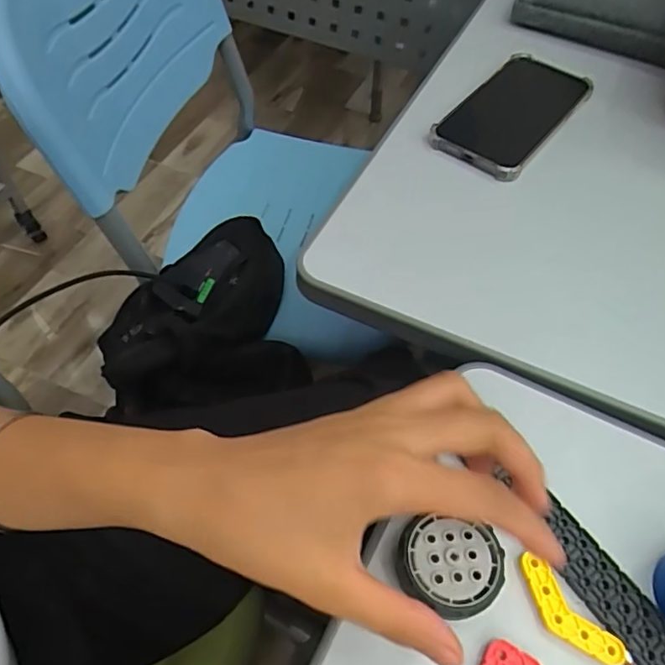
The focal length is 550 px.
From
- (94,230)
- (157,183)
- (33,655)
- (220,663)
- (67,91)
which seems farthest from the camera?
(157,183)

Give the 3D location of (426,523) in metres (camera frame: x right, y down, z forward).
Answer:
(0.046, 0.092, 0.265)

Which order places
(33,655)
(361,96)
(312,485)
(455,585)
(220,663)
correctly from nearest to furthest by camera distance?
(312,485)
(455,585)
(33,655)
(220,663)
(361,96)

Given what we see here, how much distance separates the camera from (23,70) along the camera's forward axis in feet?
1.60

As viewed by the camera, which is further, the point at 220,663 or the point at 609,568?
the point at 220,663

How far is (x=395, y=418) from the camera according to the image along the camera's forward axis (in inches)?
9.17

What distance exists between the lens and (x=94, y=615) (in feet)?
1.21

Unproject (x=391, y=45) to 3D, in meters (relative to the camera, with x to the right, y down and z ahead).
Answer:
(0.131, -0.632, 1.231)

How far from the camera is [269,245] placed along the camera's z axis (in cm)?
71.4

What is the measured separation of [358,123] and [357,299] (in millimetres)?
1346

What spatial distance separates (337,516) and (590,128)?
0.46 meters

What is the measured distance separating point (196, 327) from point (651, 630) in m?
0.50

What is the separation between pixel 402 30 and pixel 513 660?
48.20 inches

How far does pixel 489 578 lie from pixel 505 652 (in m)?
0.03

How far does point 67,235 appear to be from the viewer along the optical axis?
125.0cm

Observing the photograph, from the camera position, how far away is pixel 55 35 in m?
0.54

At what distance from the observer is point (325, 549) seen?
0.21 m

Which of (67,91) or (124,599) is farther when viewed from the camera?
(67,91)

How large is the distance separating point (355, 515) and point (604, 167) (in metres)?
0.45

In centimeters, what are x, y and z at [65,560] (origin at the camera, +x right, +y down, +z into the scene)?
(-17.4, 14.9, 36.0)

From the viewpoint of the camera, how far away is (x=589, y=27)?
57.1 cm

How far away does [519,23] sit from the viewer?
1.938 feet
